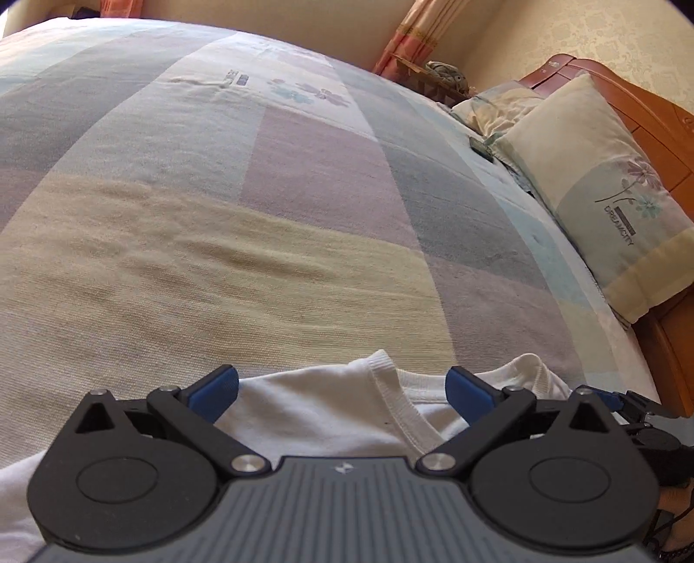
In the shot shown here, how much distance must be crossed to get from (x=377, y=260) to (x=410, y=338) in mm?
71

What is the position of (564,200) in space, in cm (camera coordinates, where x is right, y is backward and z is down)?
(54.3, -63.7, -22.7)

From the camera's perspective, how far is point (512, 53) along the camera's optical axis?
1.285 m

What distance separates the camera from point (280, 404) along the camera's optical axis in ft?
0.494

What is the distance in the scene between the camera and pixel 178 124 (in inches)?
10.34

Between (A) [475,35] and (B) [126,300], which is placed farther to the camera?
(A) [475,35]

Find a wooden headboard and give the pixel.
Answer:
(650, 130)

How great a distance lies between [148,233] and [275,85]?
0.397 m

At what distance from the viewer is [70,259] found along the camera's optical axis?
5.51 inches

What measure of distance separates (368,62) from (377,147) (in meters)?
1.810

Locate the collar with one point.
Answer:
(390,389)

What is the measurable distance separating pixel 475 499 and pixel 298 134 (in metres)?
0.383

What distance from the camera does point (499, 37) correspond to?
1.368 m

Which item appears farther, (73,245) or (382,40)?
(382,40)

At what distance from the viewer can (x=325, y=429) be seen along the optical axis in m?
0.153

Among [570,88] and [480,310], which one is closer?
[480,310]

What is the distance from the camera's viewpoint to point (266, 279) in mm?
200

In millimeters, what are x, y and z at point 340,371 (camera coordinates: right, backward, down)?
(-2, -169, 42)

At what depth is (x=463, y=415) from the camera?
11.7cm
